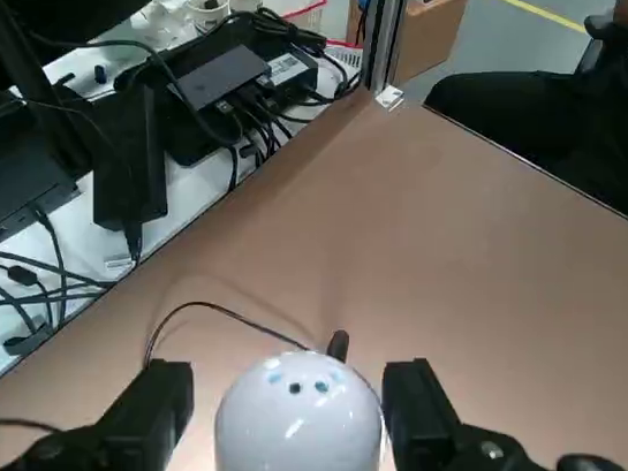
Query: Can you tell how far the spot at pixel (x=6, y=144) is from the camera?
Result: 25.1 inches
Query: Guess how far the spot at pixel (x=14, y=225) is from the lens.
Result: 21.7 inches
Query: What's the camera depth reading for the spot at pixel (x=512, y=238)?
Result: 22.8 inches
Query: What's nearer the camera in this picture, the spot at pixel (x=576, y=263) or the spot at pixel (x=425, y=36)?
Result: The spot at pixel (x=576, y=263)
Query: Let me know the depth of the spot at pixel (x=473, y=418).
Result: 17.9 inches
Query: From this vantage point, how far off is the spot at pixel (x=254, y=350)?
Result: 19.1 inches
